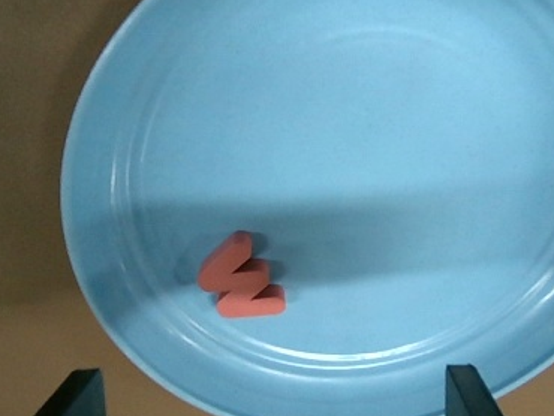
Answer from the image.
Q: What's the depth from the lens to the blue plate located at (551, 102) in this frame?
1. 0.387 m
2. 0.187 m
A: 2. 0.187 m
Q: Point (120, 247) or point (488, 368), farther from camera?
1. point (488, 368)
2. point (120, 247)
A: 1. point (488, 368)
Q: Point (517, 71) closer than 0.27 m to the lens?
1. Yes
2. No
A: 1. Yes
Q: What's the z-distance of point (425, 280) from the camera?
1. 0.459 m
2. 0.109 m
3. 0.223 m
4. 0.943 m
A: 3. 0.223 m
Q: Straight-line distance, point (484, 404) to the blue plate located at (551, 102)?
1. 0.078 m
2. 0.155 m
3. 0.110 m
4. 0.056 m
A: 3. 0.110 m
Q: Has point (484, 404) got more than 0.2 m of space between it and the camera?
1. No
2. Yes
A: 1. No
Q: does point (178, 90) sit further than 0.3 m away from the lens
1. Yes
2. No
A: 2. No
